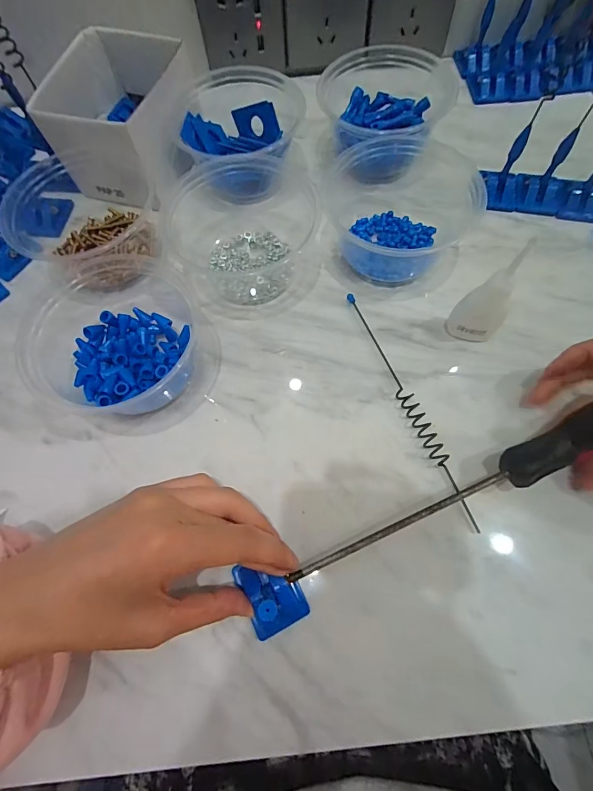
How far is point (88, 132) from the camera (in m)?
0.302
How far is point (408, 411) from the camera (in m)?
0.266
